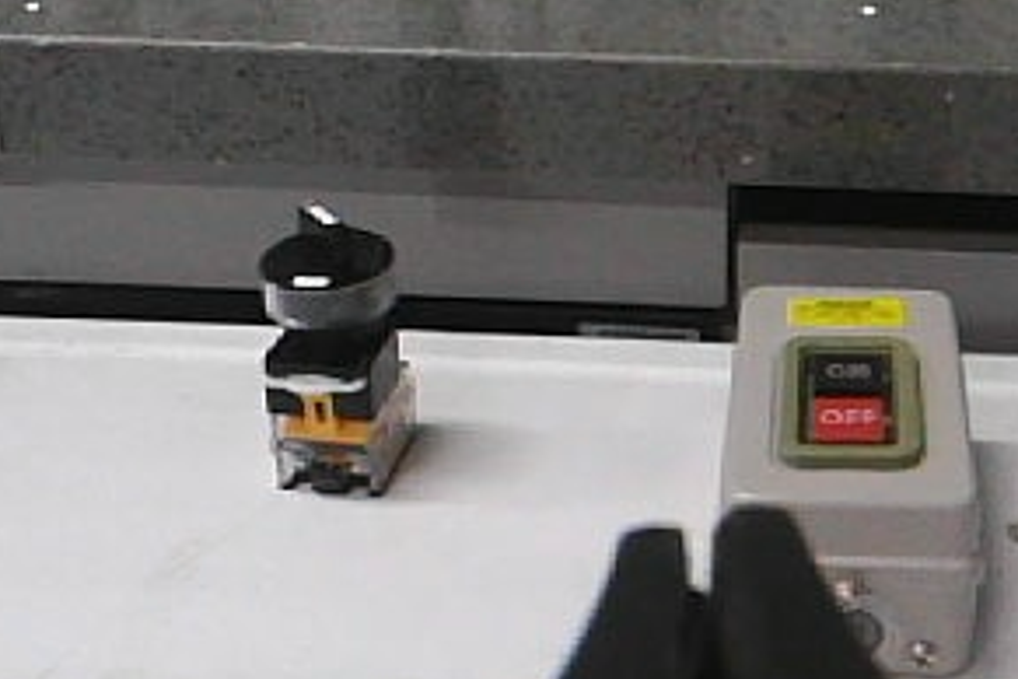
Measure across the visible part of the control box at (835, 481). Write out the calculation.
Physical size ≈ 5.6 cm
Endpoints: (722, 481), (974, 481)
Size in pixels = 974 - 722 = 252 px
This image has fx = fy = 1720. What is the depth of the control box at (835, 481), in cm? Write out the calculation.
Distance = focal length · physical size / size in pixels = 1720 · 5.6 / 252 = 38.2 cm
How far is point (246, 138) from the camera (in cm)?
51.4
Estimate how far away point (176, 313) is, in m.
0.560
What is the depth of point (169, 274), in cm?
55.3
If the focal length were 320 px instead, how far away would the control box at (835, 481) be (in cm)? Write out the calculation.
Distance = focal length · physical size / size in pixels = 320 · 5.6 / 252 = 7.1 cm
